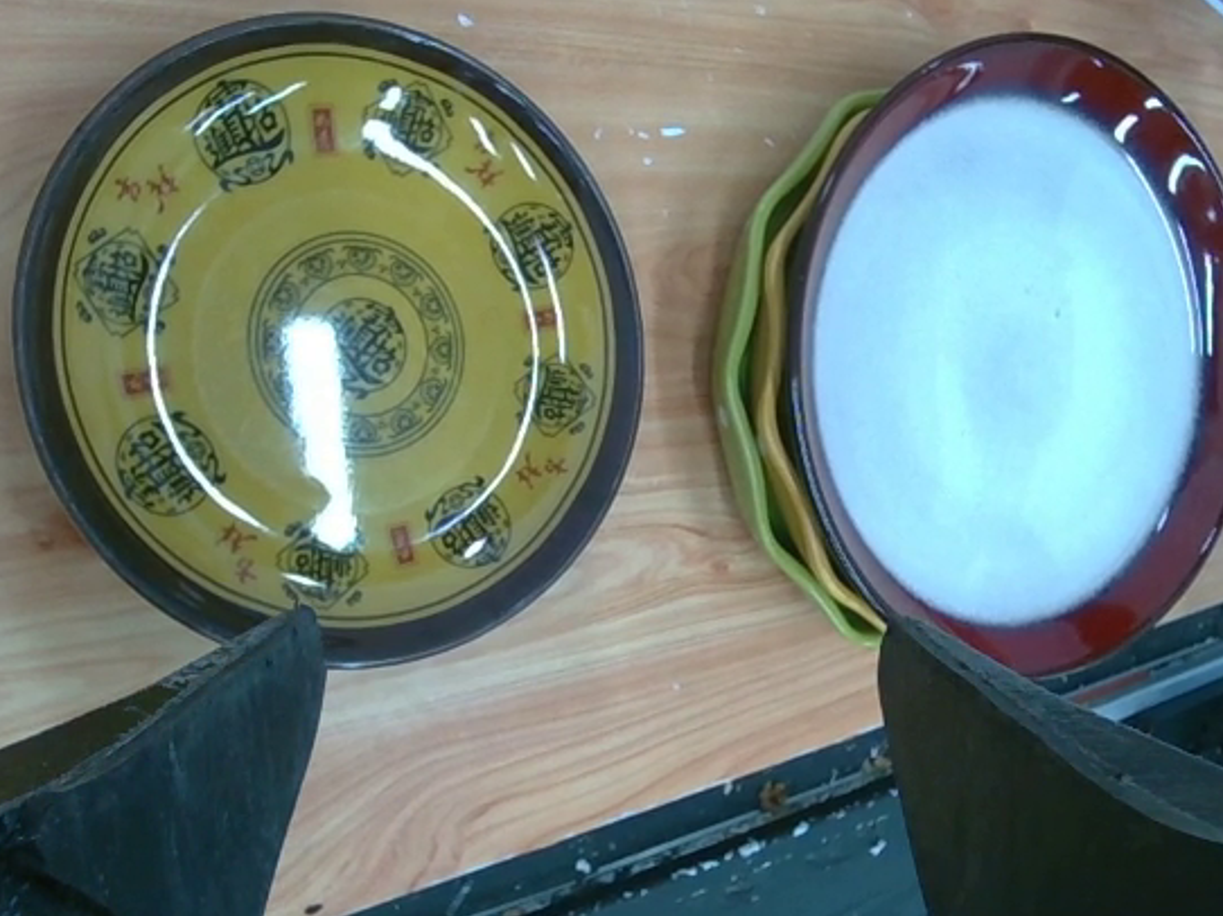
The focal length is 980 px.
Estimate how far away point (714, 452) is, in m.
0.314
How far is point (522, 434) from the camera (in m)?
0.267
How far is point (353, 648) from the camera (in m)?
0.237
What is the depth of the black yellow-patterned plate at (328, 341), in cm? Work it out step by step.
True size ≈ 15.0 cm
Edges: (21, 263), (636, 409)
Size in the image = sqrt((636 - 21)^2 + (409 - 263)^2) = 632 px
Depth = focal length * true size / size in the image = 980 * 15.0 / 632 = 23.3 cm
